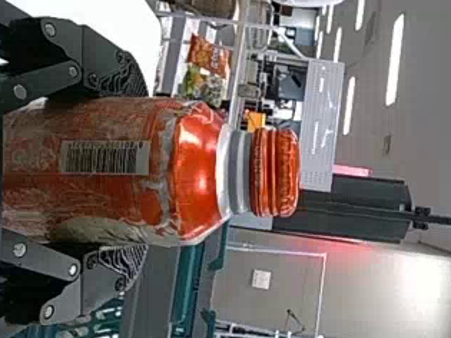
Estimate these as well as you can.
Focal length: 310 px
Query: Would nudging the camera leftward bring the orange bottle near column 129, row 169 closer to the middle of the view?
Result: Yes.
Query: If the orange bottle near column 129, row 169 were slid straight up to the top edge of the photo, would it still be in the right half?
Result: No.
